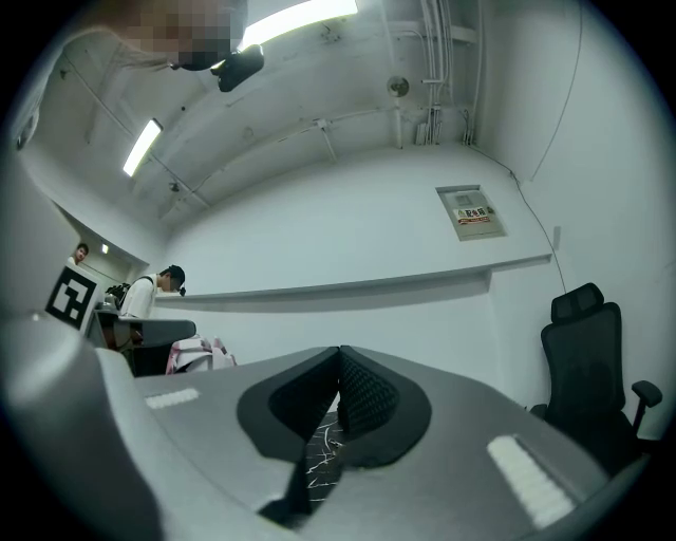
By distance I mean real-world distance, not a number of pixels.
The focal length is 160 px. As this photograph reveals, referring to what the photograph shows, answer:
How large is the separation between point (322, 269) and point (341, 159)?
1363 millimetres

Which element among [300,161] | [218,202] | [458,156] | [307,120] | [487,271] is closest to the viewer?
[487,271]

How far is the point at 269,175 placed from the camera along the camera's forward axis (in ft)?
6.106

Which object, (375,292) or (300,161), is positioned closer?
(375,292)

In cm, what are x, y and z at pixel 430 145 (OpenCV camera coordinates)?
(99.4, -135.2, 135.1)

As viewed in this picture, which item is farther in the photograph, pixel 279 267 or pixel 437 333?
pixel 279 267

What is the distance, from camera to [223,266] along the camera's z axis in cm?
142.9

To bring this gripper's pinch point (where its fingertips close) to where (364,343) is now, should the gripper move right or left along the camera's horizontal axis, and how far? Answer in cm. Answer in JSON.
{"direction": "right", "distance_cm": 17.0}

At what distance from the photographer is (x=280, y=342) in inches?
44.02

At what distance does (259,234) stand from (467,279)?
5.871 feet

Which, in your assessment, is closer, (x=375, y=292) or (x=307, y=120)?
(x=375, y=292)

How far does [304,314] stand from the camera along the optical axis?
1.160 metres

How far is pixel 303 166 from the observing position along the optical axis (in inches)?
69.36

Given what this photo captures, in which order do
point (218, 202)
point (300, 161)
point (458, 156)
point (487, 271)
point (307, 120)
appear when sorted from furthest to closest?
point (218, 202), point (300, 161), point (307, 120), point (458, 156), point (487, 271)

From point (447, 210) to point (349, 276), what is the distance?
0.901 metres

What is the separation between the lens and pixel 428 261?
2.970 ft

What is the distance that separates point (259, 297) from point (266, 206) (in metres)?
0.989

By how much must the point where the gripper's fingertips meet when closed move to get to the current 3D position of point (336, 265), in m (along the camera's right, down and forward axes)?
(-0.015, -0.072, 0.961)

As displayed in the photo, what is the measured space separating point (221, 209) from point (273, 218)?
1.296 m

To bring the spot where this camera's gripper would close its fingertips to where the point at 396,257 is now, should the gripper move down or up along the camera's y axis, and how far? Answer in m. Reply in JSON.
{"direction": "up", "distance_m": 0.124}

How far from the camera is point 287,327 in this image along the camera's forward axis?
1153 mm

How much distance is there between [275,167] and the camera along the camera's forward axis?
1758 mm

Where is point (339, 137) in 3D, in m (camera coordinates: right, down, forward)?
(0.000, -1.419, 1.449)

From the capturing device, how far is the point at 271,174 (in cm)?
184.7

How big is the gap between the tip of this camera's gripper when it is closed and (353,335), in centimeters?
98.5

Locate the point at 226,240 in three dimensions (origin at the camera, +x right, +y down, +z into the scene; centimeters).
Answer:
(-130.0, -32.5, 160.0)

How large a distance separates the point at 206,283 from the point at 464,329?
2.308 m
